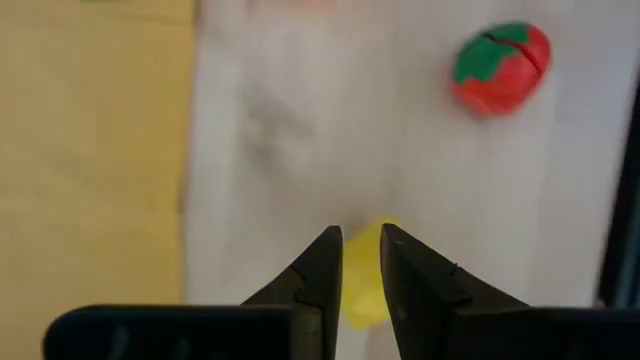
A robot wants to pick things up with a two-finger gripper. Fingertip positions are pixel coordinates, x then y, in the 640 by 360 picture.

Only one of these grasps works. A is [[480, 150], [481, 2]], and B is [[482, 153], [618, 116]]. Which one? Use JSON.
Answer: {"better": "A", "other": "misses"}

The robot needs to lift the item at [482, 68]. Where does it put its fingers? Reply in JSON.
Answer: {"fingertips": [[460, 22], [518, 131]]}

